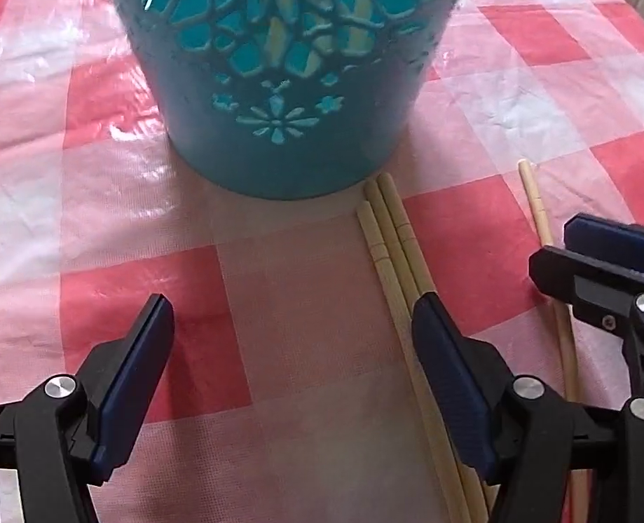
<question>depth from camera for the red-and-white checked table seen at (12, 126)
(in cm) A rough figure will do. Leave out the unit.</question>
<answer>15</answer>
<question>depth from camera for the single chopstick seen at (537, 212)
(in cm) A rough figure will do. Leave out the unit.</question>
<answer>15</answer>
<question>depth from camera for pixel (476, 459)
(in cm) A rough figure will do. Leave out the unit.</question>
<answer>7</answer>
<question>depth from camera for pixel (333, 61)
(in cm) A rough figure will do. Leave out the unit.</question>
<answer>9</answer>
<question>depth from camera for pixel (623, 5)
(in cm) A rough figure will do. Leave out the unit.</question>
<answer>24</answer>
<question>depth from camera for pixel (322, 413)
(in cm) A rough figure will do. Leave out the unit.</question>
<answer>12</answer>
